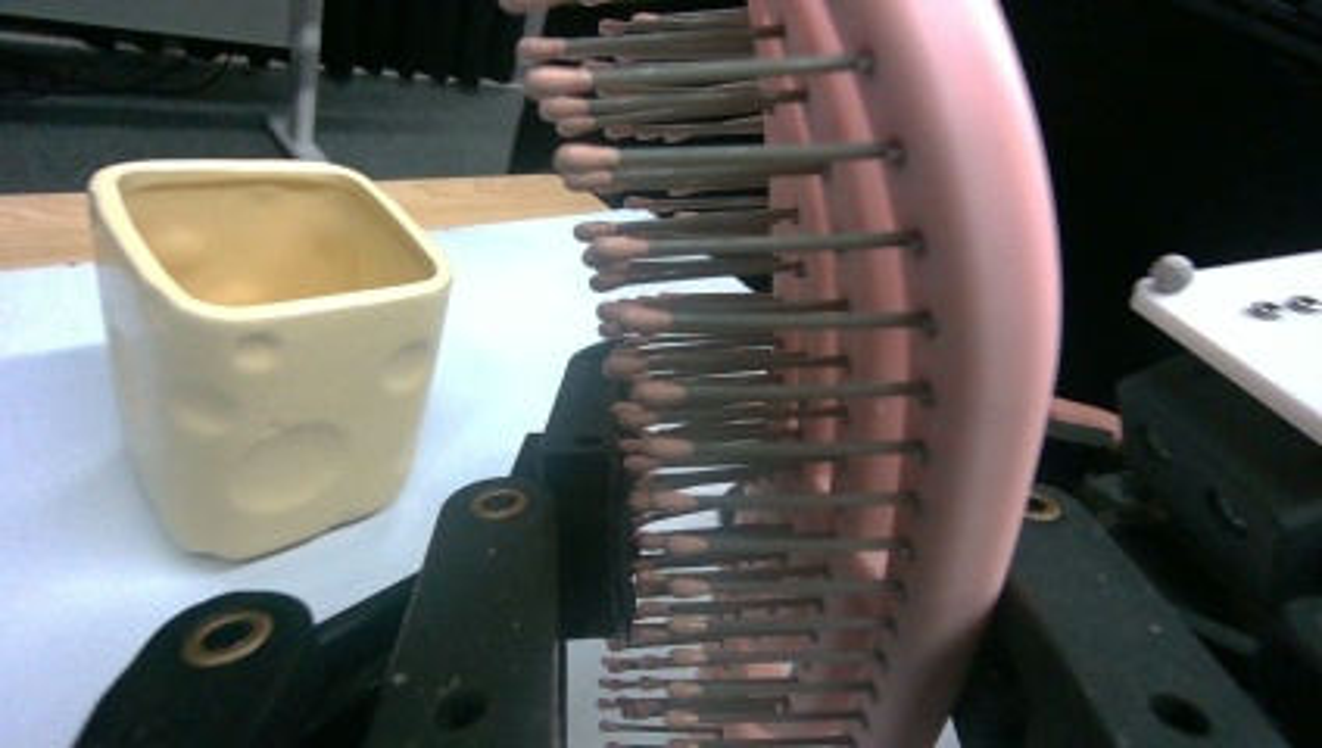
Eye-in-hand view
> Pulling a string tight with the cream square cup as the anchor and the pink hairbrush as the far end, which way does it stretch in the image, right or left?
right
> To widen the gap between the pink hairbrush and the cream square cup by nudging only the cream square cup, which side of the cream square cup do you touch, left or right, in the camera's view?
right
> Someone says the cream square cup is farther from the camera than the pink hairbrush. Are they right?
yes
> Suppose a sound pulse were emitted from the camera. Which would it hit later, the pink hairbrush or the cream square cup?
the cream square cup
